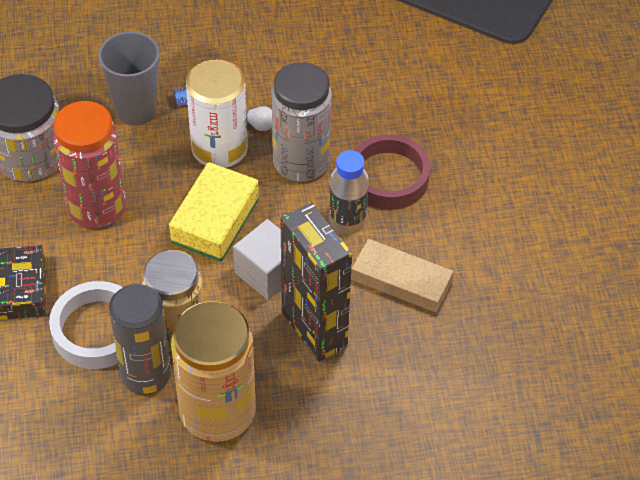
How far away from the viewer does the bulb seen at x=260, y=118 sit (m)? No need to be exact.
=> approximately 1.8 m
I'm wondering how far the cup seen at x=131, y=75 is from the jar seen at x=301, y=121. I need it in m. No need to be exact.
=> approximately 0.2 m
How much is the distance from the bulb seen at x=260, y=118 to the point at x=348, y=410 (m)? No need to be exact.
=> approximately 0.4 m
Find the depth of the cup seen at x=131, y=75. I need it in m. No need to be exact.
=> approximately 1.7 m
